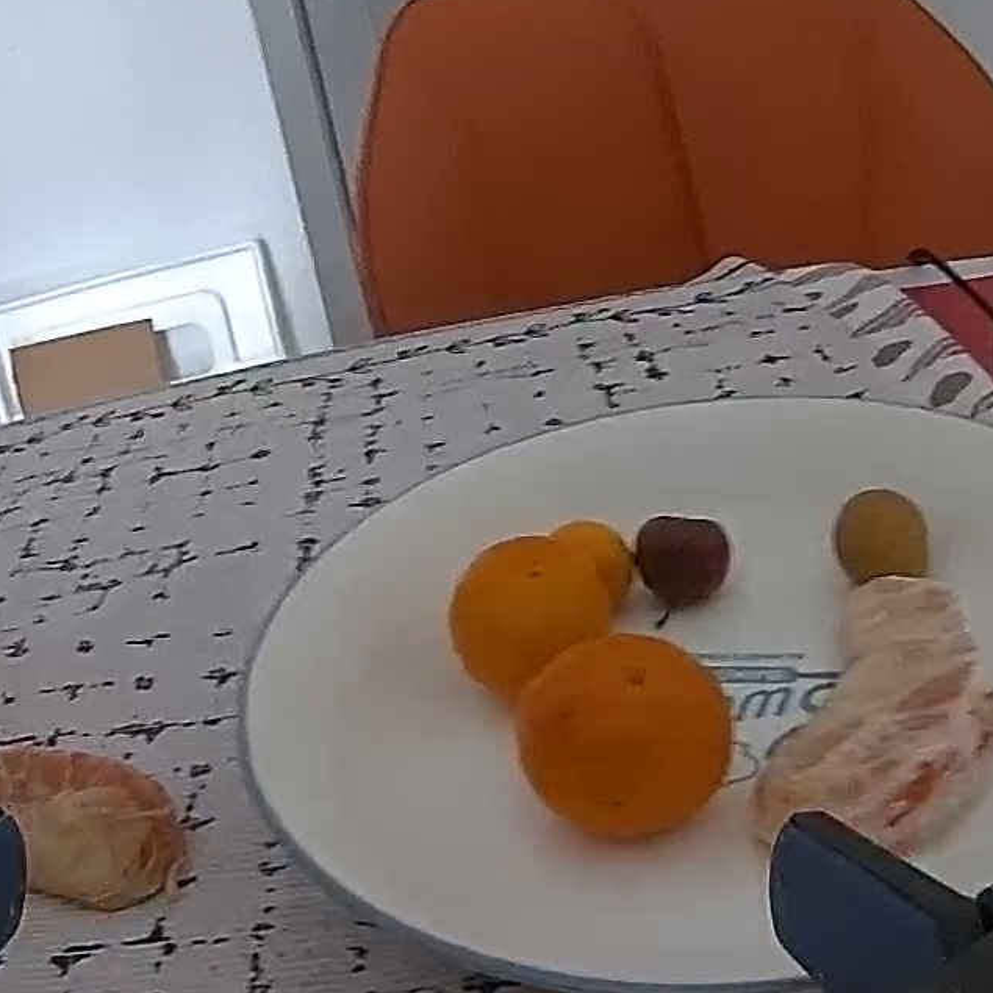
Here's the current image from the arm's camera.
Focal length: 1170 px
what move in the camera's directions, left/right, up/down and forward/back, gets the small orange fruit at column 623, row 737 to where the brownish-yellow fruit at column 884, row 540 is? Measure in m.
Answer: 0.079 meters right, 0.037 meters up, 0.057 meters forward
quick one: does the white plate at column 379, row 759 move right or left to get to the small orange fruit at column 623, row 737?
Answer: Right
Which vertical direction in the image is the brownish-yellow fruit at column 884, row 540 from the white plate at column 379, row 759? Answer up or down.
Answer: Up
Is the small orange fruit at column 623, row 737 less broad than 0.028 meters? Yes or no?
Answer: No
